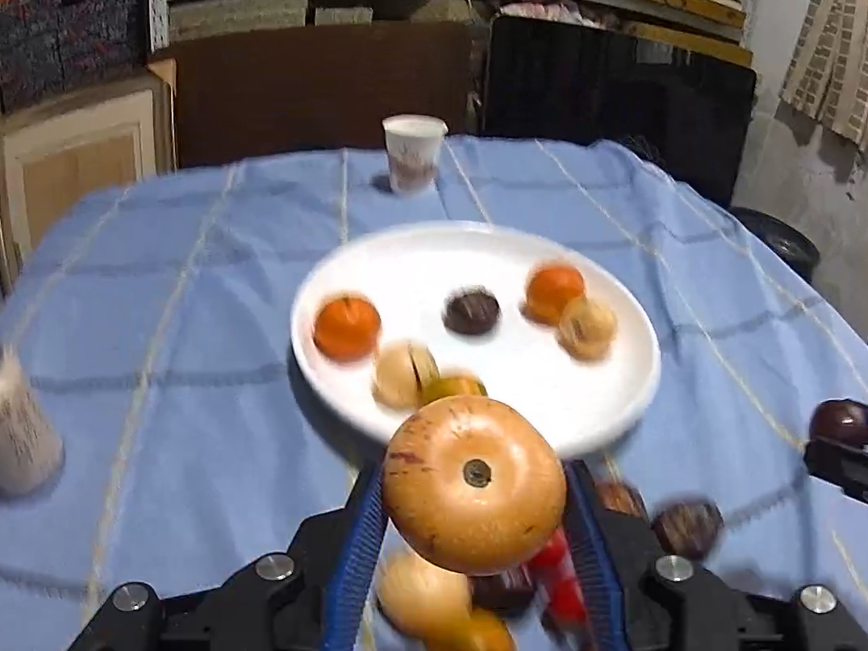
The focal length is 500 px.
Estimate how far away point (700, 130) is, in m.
1.461
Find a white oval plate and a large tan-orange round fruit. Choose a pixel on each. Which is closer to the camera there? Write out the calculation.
White oval plate: at (594, 386), depth ≈ 34.0 cm
Large tan-orange round fruit: at (474, 484), depth ≈ 10.6 cm
Comparison: 10.6 < 34.0
Closer: large tan-orange round fruit
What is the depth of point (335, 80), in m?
1.163
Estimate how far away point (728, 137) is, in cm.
150.7
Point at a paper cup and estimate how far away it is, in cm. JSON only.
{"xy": [412, 153], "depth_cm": 52.7}
